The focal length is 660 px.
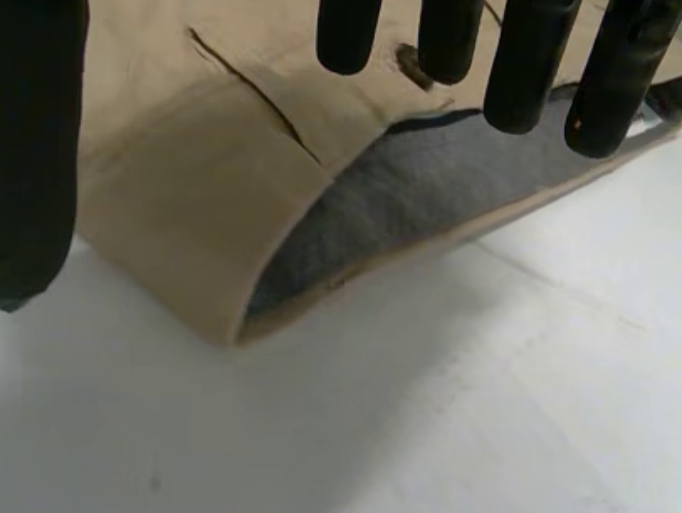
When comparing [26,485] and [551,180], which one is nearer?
[26,485]

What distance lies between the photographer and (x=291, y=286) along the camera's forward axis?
0.535 feet

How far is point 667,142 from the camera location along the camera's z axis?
0.370 metres

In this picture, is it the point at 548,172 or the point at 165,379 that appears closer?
the point at 165,379

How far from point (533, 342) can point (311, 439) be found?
86 mm

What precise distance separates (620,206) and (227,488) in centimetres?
22.6

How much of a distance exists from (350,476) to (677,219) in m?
0.239

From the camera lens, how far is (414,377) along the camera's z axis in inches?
6.44

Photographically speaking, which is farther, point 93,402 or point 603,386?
point 603,386

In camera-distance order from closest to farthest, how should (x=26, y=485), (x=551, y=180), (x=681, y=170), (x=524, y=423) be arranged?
1. (x=26, y=485)
2. (x=524, y=423)
3. (x=551, y=180)
4. (x=681, y=170)

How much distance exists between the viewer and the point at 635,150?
33.3 cm

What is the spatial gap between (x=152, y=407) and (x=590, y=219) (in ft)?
0.647

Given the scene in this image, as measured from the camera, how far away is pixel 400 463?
14.6 cm

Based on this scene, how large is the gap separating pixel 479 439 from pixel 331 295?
51mm

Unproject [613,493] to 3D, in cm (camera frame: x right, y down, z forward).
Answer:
(7.1, 6.2, 17.2)

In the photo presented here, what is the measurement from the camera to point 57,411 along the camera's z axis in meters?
0.117

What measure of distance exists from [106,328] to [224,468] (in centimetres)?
3.6

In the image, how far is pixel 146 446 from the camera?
12.1 cm

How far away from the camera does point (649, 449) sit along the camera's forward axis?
0.190 m

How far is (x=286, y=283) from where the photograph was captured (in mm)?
163

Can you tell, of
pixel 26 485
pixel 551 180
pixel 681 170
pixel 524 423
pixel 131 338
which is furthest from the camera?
pixel 681 170

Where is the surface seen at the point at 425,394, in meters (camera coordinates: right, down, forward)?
(0.021, 0.034, 0.162)

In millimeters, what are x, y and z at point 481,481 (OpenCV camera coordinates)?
(33, 52, 154)
